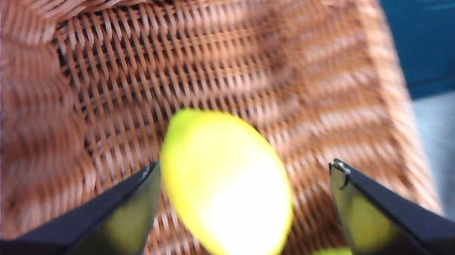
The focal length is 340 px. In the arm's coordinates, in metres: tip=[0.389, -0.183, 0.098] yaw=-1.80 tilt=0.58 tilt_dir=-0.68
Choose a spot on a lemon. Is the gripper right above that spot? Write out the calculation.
Lemon: at (227, 186)
Going straight down, the gripper lands at: (232, 169)
Error right in the picture ~ -0.002 m
Error up in the picture ~ -0.008 m
Picture right, in the arm's axes = (cos(yaw), sin(yaw)) = (cos(-1.80), sin(-1.80)) = (-0.227, -0.974)
Picture up, in the arm's axes = (-sin(yaw), cos(yaw)) = (0.974, -0.227)
Move = error right * picture right + error up * picture up = -0.002 * (-0.227, -0.974) + (-0.008) * (0.974, -0.227) = (-0.007, 0.004) m
Target = tip + move = (0.389, -0.183) + (-0.007, 0.004) = (0.382, -0.179) m
Length of the move = sqrt((-0.007)**2 + 0.004**2) = 0.008 m
Lined up (within 0.02 m)? 0.008 < 0.02, so yes
